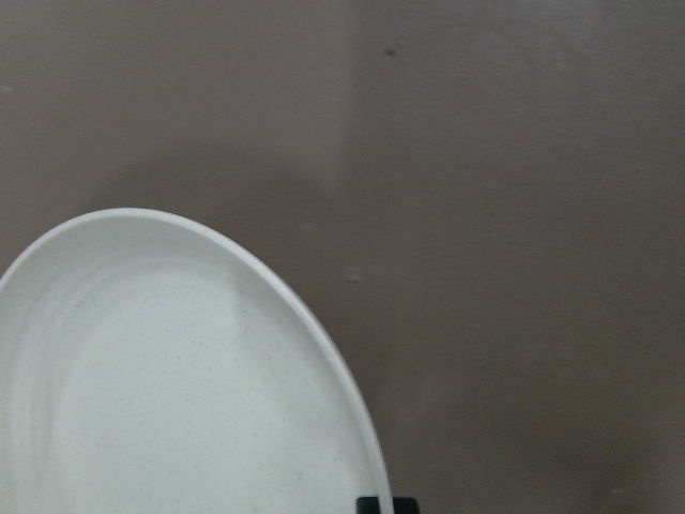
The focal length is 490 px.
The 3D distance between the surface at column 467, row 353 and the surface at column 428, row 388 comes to 21 millimeters.
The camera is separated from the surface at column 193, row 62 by 217 millimeters.
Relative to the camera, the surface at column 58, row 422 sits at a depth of 227 millimeters.
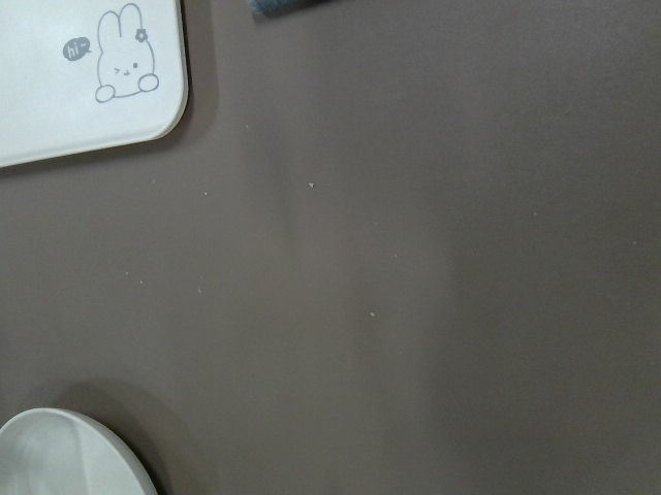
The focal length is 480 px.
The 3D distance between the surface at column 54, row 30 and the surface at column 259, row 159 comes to 204 millimeters.
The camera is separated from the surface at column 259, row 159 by 309 millimeters.
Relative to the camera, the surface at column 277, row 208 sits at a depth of 307 millimeters.
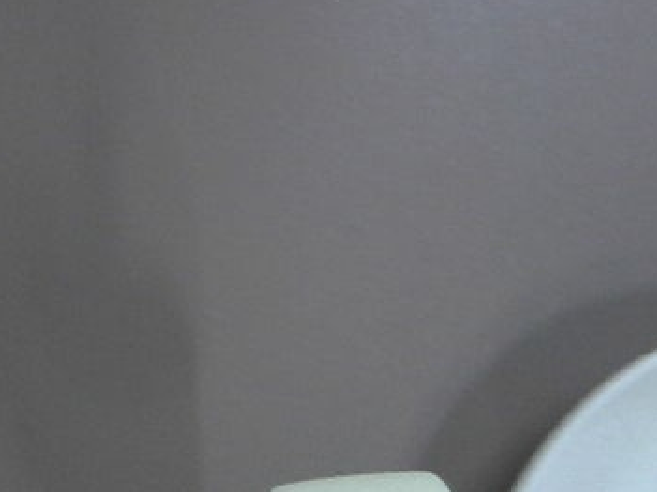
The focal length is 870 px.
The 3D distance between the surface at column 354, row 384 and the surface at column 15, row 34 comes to 144 millimeters.
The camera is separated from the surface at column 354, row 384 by 261 millimeters.
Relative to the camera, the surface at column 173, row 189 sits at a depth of 257 millimeters.
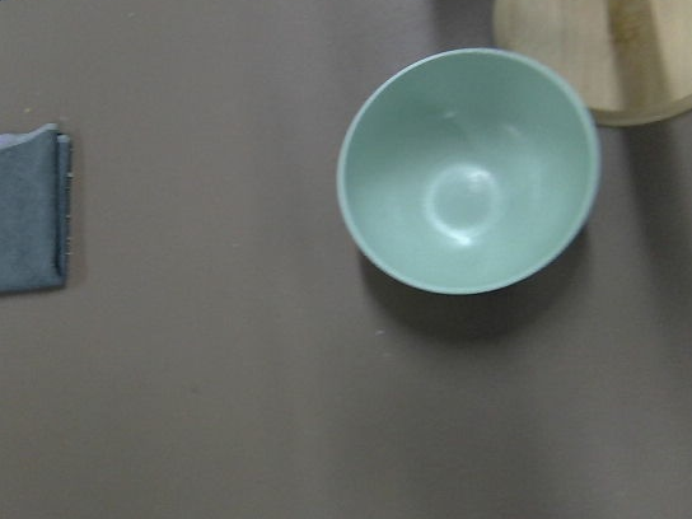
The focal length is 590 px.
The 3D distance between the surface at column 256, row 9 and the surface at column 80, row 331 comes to 267 millimeters.
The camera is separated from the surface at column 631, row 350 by 333 millimeters.
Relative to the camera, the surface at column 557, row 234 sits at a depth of 313 millimeters.
